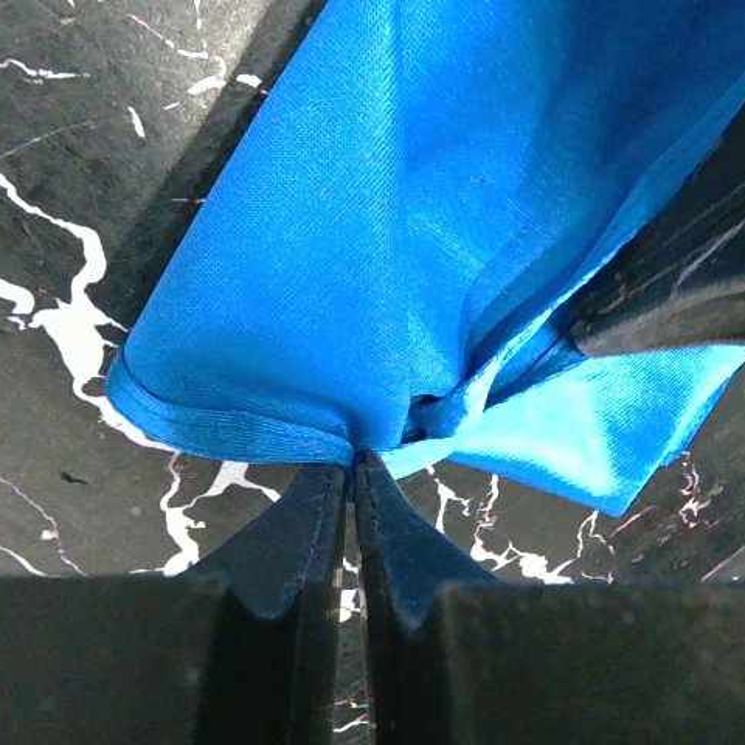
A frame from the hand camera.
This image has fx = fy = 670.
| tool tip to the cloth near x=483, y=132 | 7 cm |
